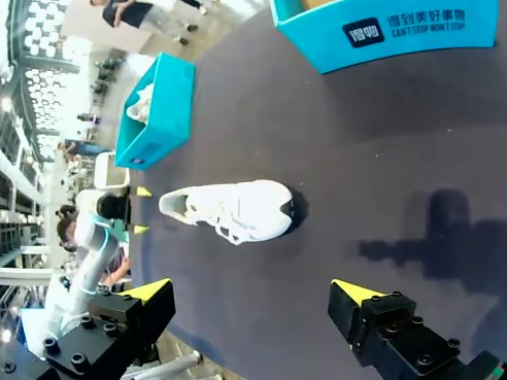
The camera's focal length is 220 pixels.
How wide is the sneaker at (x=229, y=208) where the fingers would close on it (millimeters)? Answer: 101
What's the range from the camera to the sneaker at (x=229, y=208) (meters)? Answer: 0.354
